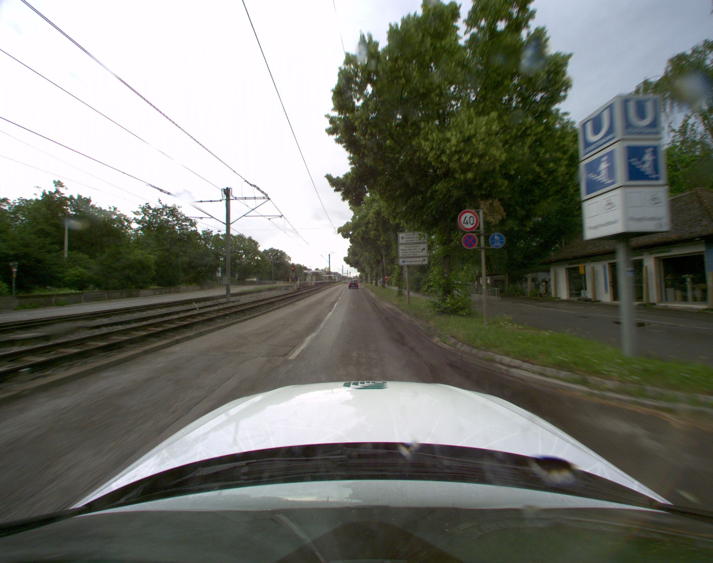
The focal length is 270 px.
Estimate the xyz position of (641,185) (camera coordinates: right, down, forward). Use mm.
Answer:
(4375, -1452, 4162)

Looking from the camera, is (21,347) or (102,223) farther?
(102,223)

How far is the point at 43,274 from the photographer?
23977mm

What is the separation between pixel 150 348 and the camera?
226 inches

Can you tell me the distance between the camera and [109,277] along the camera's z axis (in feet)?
91.7

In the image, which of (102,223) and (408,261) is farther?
(102,223)

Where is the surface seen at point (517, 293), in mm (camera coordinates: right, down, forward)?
(14471, 1234, 24824)

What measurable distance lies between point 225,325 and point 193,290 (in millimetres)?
35829

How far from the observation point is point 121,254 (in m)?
29.7

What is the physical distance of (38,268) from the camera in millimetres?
23424

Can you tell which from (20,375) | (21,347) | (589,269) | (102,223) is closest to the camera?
(20,375)

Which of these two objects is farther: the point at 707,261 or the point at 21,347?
the point at 707,261

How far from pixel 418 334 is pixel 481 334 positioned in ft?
7.73

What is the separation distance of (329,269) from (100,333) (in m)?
54.4

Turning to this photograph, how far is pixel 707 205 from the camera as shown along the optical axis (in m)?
12.3

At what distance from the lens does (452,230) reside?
1145cm

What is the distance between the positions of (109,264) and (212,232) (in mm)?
44786

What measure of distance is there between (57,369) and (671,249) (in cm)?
2215

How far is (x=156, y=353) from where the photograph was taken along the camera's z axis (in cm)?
576

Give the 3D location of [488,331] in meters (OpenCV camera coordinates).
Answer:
(2.95, 1.18, 6.22)

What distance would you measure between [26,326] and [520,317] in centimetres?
1794

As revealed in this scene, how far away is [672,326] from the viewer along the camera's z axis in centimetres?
768

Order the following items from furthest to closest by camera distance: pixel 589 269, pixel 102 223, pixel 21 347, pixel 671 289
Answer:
pixel 102 223
pixel 589 269
pixel 671 289
pixel 21 347
